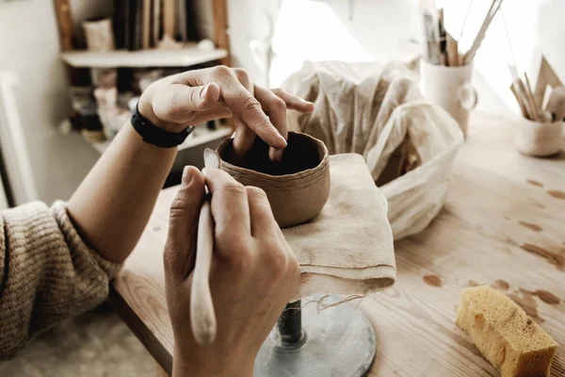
I need to know which of the potter's workspace tool at <203, 269> and the white mug at <449, 90> is farther from the camera. Answer: The white mug.
how wide the clay bowl at <284, 176> is (mm)? Answer: Approximately 135 mm.
How wide is the white mug at <449, 90> from the gripper's point of view (mm)? Answer: Approximately 90 mm.
How wide must the gripper open to fit around the jar of wooden tools at <539, 121> (mm)? Answer: Approximately 81 mm.
